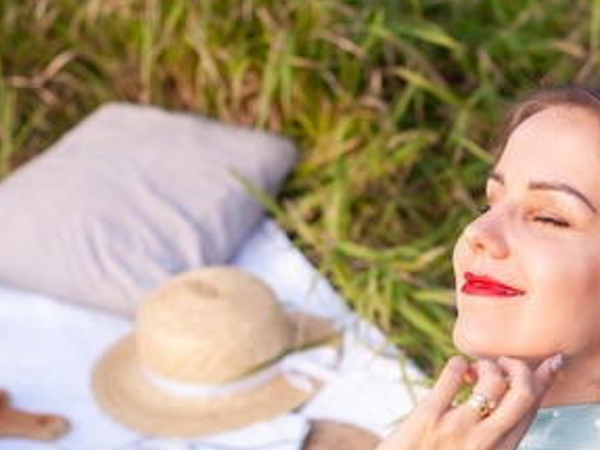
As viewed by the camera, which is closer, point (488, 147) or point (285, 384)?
point (285, 384)

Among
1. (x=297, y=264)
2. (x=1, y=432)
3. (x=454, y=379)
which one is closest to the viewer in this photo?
(x=454, y=379)

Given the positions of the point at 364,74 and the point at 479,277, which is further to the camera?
the point at 364,74

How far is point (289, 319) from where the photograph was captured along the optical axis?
386 cm

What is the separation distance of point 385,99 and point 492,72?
39 cm

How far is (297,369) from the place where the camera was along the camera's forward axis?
3.61 meters

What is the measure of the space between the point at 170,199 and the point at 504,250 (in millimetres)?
2502

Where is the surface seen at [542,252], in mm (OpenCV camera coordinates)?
(337, 37, 1792)

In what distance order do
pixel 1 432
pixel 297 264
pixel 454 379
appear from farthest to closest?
pixel 297 264 > pixel 1 432 > pixel 454 379

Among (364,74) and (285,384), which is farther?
(364,74)

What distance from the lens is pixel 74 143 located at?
4.47 meters

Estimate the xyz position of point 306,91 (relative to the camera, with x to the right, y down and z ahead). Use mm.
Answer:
(24, -459, 4545)

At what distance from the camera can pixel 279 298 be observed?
398cm

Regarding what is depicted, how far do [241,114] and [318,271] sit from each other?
0.82 m

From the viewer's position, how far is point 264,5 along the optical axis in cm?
467

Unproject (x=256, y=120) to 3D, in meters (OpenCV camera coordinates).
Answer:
(-0.15, -0.37, 4.65)

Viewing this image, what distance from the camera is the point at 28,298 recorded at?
13.4 ft

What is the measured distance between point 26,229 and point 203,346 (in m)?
0.94

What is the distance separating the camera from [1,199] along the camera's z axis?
4.28 metres

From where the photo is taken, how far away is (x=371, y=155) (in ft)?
14.3

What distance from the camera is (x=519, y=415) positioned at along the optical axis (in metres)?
1.71

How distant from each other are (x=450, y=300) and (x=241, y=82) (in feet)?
4.43

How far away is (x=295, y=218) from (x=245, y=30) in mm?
809
